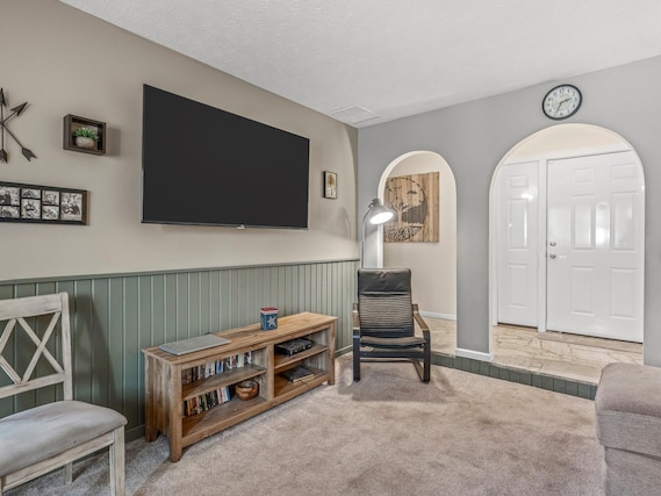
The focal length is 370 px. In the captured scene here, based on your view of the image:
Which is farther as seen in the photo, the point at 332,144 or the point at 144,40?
the point at 332,144

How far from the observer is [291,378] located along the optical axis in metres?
2.88

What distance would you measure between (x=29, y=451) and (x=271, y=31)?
2322mm

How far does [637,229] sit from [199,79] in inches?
170

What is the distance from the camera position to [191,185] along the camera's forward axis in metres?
2.39

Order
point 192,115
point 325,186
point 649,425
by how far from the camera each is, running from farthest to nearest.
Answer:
point 325,186
point 192,115
point 649,425

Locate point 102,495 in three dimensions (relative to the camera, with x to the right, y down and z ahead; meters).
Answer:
(-1.05, 1.14, 1.73)

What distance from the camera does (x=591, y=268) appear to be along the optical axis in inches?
159

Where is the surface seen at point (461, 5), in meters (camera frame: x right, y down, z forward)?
(0.70, -1.29, 1.98)

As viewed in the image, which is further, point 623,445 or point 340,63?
point 340,63

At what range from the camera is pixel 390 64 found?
8.66 ft

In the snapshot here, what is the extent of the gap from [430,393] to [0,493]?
2.45 m

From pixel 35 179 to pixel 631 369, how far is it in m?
3.24

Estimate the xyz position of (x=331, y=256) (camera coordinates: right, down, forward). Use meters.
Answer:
(0.01, 0.08, 3.73)

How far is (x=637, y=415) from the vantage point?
5.17 ft

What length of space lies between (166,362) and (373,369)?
1.88 m

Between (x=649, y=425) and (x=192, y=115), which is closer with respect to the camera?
(x=649, y=425)

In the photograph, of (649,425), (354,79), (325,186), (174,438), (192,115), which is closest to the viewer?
(649,425)

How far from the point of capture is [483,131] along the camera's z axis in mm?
3251

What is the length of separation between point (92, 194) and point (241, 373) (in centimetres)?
139

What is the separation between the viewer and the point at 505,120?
314 cm

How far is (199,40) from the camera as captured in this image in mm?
2328

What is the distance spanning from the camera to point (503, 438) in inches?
85.9
